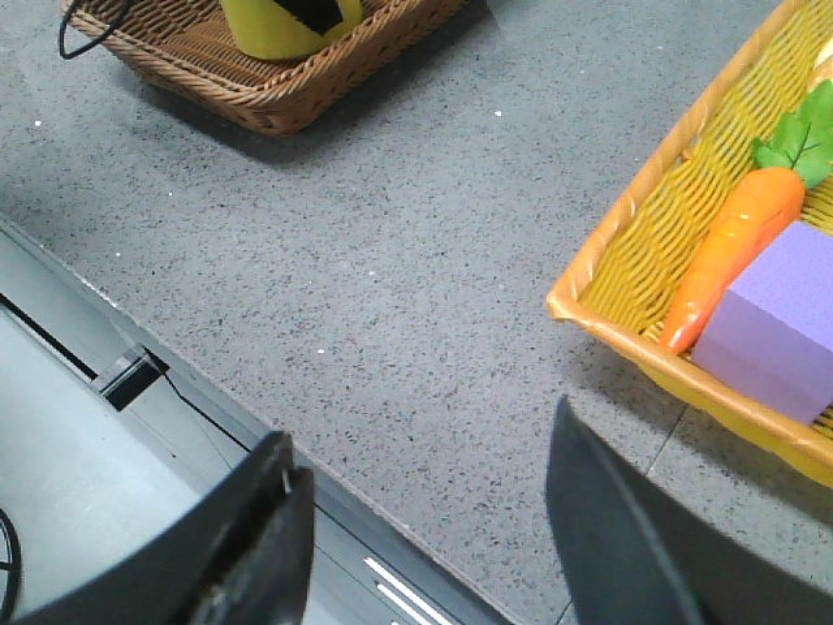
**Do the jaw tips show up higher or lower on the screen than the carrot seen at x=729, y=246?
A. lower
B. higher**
A.

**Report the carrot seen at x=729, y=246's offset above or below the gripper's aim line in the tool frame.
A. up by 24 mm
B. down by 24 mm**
B.

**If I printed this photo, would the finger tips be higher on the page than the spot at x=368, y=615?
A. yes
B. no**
A.

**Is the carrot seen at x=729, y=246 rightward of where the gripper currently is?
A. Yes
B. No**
A.

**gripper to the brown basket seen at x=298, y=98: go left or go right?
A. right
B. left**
B.

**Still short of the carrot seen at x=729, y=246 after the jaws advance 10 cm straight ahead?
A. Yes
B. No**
A.

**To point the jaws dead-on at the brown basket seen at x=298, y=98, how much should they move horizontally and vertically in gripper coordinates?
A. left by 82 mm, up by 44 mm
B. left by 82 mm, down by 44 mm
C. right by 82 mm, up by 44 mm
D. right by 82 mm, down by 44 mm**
A.

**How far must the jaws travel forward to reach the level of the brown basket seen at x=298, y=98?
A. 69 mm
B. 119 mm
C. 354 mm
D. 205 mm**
C.

